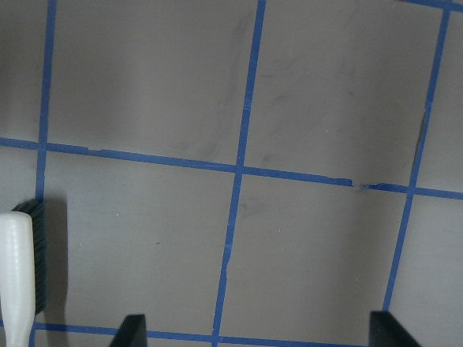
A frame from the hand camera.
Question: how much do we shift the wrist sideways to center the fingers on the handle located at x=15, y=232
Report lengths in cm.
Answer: 25.2 cm left

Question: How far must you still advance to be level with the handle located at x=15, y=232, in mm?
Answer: 247 mm

